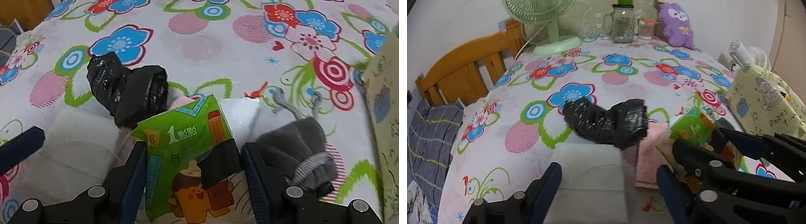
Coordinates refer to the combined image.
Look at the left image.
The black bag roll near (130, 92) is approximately 5 cm in width.
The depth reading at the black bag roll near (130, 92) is 17 cm.
